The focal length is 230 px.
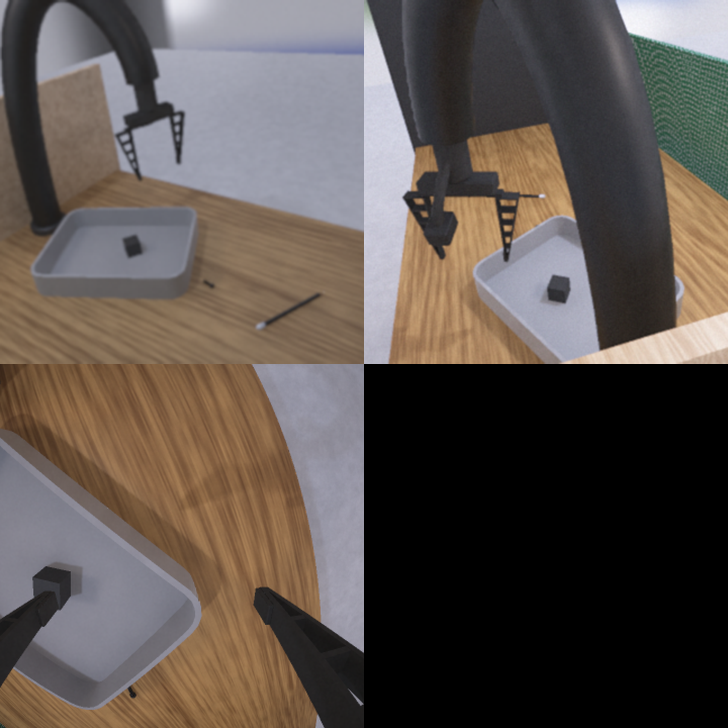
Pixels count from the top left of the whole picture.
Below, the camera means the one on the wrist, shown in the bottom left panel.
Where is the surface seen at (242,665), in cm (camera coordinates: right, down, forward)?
(9.1, 17.4, 29.9)

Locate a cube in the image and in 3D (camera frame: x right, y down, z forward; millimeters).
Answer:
[52, 582], at (-128, 37, 203)

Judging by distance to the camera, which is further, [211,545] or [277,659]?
[277,659]

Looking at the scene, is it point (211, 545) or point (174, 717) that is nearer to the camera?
point (211, 545)

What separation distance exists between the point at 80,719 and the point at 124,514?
39.5 centimetres

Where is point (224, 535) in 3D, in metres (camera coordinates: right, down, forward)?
(0.044, -0.011, 0.240)

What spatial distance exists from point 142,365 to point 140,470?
115 millimetres

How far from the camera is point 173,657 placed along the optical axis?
282 mm

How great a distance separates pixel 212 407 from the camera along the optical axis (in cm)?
20.2

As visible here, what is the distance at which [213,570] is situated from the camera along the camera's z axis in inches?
9.88

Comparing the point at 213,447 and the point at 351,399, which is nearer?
the point at 213,447

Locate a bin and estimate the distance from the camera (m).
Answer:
(34, 533), 0.219 m

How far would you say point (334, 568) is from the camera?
975 mm

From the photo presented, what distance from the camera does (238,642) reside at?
284 millimetres

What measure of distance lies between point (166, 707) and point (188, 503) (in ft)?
1.052

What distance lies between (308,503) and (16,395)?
100.2 centimetres

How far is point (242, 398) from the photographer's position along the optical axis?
201mm

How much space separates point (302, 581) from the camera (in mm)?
267

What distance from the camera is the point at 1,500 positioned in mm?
204
